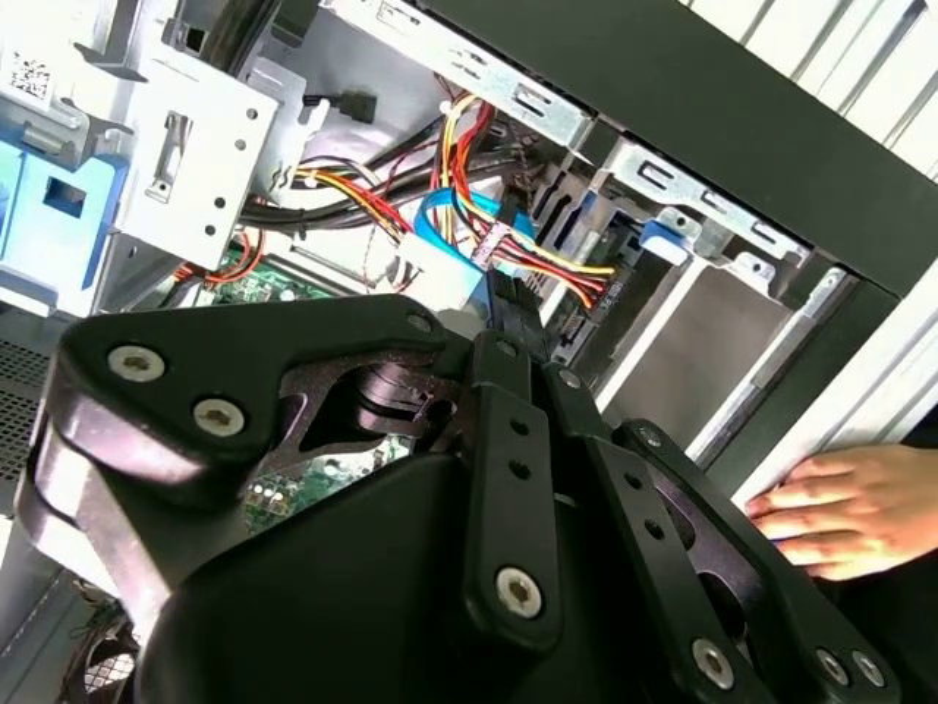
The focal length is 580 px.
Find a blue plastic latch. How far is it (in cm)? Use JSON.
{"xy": [660, 241], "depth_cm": 20.0}
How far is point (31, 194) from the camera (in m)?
0.17
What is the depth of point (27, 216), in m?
0.17
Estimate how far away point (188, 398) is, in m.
0.07
